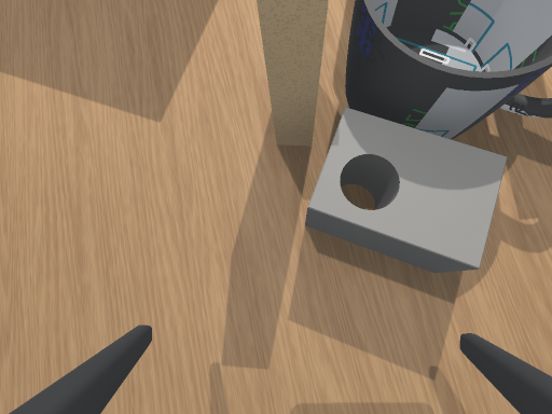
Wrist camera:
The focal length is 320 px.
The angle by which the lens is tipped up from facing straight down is 14°.
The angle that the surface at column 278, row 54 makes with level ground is 90°.
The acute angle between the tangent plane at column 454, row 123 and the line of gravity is 4°.
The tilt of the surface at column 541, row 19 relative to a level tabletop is 88°.
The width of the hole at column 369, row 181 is 3cm.
